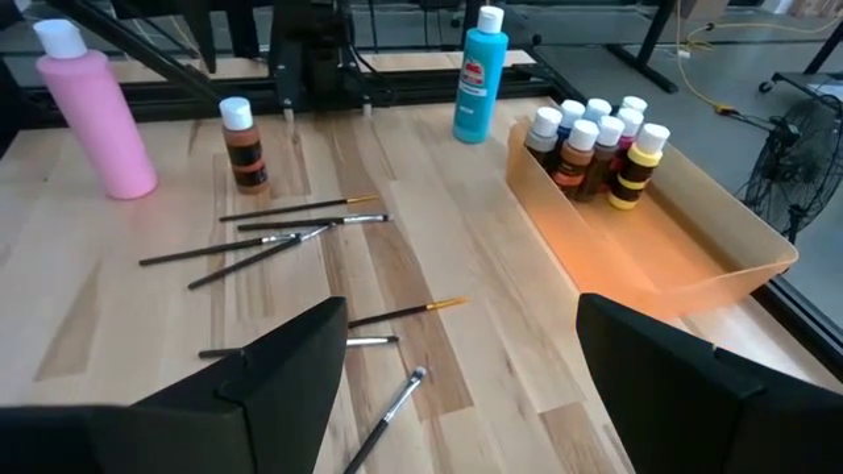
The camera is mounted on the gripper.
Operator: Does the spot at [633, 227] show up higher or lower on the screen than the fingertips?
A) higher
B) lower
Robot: A
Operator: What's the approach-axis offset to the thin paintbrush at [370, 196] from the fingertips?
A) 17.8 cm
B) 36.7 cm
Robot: B
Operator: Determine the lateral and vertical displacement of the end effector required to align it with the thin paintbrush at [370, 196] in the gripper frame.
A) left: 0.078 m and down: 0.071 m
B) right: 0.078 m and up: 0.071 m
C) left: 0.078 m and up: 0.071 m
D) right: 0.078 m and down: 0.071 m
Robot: A
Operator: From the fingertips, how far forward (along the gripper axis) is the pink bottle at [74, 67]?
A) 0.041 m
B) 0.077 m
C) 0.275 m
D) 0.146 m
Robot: C
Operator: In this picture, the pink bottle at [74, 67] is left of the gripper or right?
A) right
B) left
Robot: B
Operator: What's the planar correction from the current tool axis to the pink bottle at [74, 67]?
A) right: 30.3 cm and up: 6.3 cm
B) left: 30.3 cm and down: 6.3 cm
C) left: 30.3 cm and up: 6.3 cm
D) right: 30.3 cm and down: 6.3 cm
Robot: C
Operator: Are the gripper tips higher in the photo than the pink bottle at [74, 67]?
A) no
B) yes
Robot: A
